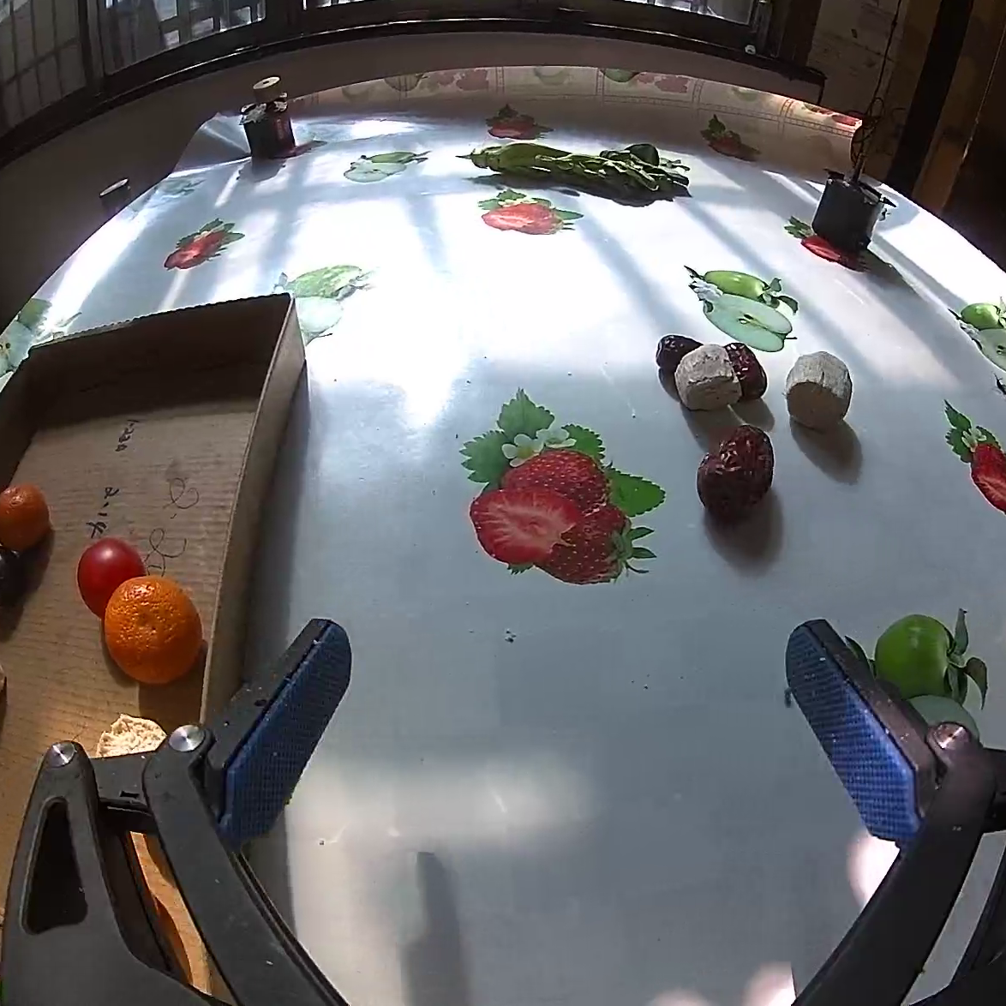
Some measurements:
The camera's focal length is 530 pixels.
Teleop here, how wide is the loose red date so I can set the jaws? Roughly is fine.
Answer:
26 mm, roughly.
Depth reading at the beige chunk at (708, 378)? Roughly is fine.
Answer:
I'd estimate 221 mm.
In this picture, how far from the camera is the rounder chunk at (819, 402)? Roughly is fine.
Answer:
Its depth is about 228 mm.
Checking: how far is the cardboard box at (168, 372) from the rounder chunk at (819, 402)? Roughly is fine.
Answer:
~333 mm
